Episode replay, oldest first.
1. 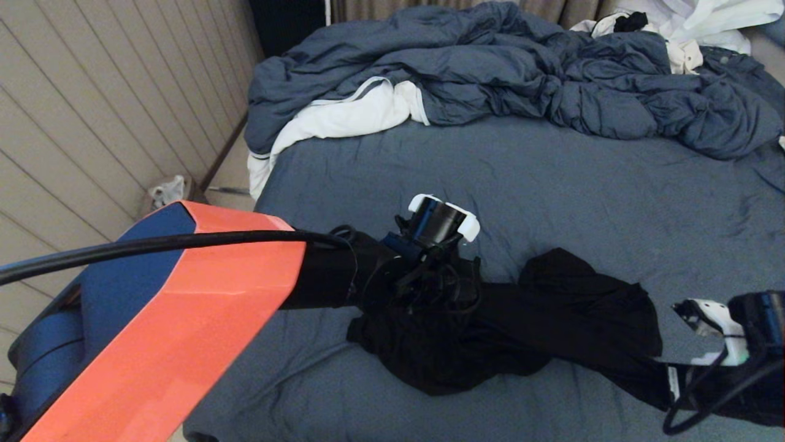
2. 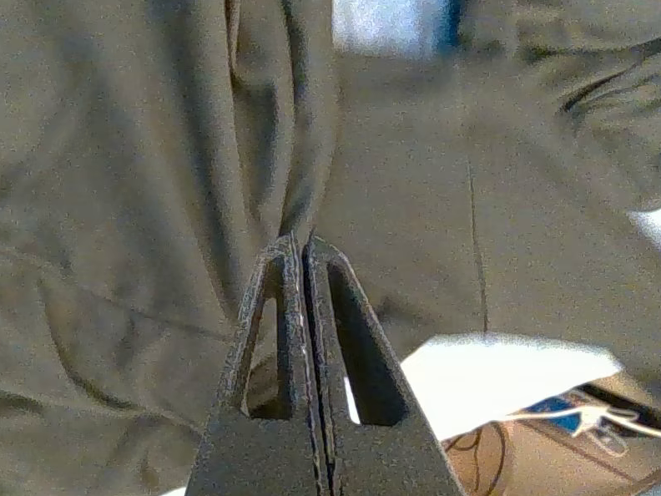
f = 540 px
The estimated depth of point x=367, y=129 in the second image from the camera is 271 millimetres.
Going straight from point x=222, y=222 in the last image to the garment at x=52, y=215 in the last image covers 66 millimetres.
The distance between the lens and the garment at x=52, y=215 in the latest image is 191 millimetres.
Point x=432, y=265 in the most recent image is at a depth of 309 millimetres.
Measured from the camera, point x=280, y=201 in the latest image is 238 millimetres away.
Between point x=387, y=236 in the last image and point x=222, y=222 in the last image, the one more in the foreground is point x=222, y=222 in the last image.
